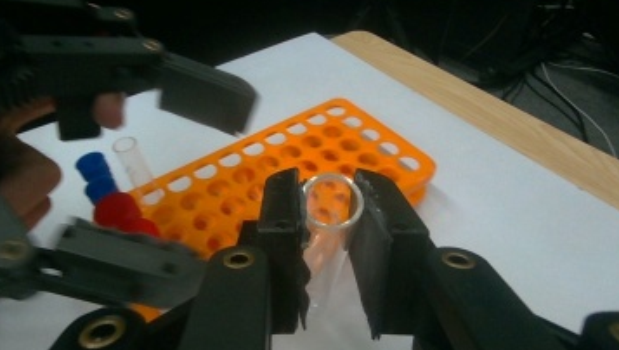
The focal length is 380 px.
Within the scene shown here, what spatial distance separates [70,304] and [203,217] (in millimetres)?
119

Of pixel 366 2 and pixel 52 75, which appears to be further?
pixel 366 2

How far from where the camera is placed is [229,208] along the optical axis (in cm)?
27.6

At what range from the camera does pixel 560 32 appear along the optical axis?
64.91 inches

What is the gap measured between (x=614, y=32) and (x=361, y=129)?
5.754ft

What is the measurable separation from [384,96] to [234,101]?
0.327 metres

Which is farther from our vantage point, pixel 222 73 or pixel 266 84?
pixel 266 84

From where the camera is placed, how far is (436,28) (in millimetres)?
1461

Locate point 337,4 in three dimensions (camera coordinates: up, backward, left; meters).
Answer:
(0.669, -1.491, -0.106)

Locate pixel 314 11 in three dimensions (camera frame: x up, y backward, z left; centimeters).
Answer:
(61.4, -142.1, -1.7)

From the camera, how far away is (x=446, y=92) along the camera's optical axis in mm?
495

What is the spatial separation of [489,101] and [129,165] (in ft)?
1.394

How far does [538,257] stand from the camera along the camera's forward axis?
0.983ft

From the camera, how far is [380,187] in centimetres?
8.4

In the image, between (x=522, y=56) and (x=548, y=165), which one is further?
(x=522, y=56)

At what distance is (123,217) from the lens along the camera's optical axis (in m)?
0.172

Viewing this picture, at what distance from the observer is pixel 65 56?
4.93 inches

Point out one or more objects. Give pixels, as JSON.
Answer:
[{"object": "orange plastic tube rack", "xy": [304, 170]}]
